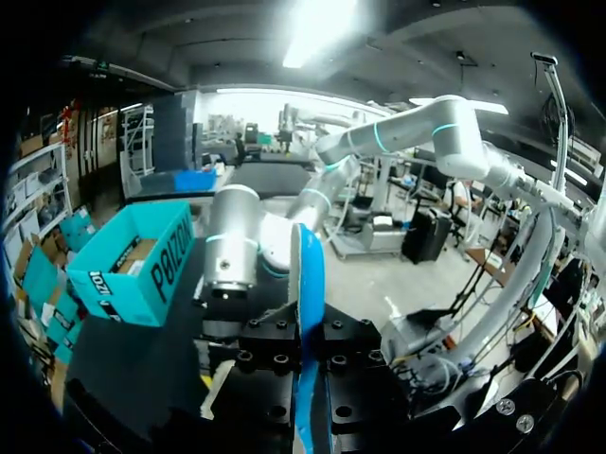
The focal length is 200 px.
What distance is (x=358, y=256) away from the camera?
2.080 metres

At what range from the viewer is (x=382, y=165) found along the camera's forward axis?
194.5cm

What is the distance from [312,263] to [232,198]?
0.987ft

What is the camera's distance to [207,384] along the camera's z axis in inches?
9.31

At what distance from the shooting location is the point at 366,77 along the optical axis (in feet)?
10.561

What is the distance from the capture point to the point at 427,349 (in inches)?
29.96

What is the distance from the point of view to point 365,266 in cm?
194.7

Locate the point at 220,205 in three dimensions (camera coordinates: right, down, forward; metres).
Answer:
(-0.164, -0.050, 0.343)

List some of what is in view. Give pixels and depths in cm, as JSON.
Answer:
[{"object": "blue insole", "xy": [308, 283], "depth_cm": 9.5}]

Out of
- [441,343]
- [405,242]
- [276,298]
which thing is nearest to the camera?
[276,298]

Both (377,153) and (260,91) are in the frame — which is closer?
(377,153)

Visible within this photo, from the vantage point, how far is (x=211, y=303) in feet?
0.932

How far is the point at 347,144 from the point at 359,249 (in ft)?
5.346

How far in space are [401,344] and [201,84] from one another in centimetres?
533.6

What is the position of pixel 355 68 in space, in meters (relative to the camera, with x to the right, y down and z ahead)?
(0.926, -3.257, 2.900)

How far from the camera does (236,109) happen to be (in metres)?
3.759

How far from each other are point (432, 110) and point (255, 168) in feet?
6.295

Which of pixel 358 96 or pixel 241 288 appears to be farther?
pixel 358 96
